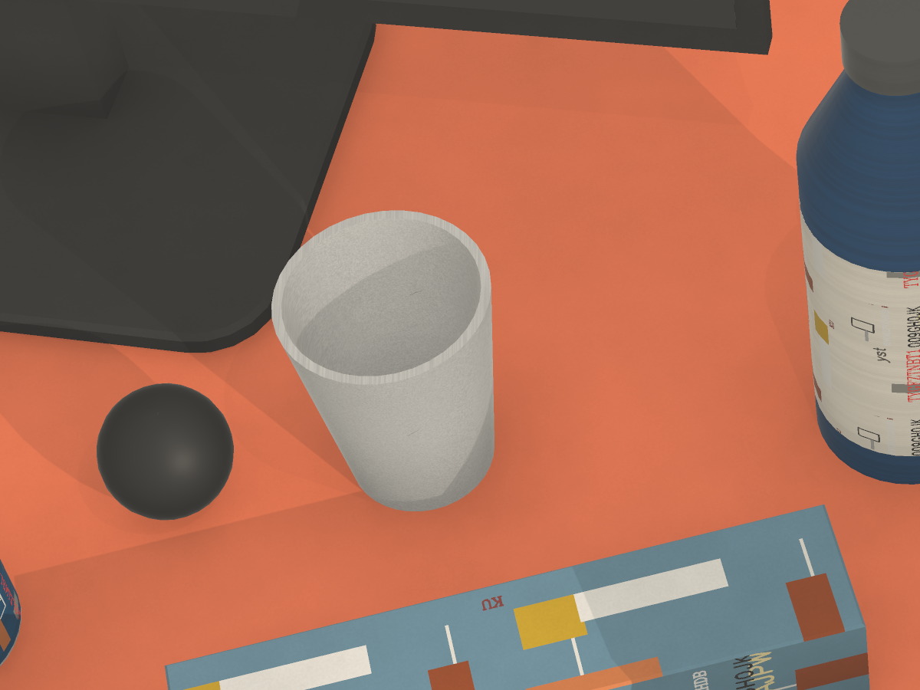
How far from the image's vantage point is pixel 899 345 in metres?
0.81

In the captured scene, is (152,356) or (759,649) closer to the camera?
(759,649)

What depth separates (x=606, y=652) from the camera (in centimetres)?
79.6

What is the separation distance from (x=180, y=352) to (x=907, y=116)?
11.31 inches

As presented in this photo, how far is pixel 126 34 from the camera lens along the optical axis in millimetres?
1018

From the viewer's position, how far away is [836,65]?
0.97 metres

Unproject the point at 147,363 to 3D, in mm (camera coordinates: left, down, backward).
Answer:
(103, 6, -935)

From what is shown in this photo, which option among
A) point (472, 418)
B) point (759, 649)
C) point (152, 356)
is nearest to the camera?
point (759, 649)

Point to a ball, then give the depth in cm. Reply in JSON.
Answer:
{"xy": [165, 451], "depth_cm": 86.3}

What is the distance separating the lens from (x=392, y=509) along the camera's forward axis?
88.4 centimetres

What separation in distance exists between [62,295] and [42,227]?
0.107 feet

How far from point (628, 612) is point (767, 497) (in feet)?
0.28

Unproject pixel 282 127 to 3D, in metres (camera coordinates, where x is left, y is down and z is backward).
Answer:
(0.061, -0.075, -0.978)

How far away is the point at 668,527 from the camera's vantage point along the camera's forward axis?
0.86 metres

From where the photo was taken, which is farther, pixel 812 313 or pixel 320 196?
pixel 320 196

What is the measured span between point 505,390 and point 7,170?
20.4 cm

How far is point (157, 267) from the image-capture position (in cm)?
94.7

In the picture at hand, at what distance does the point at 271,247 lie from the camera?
3.101 feet
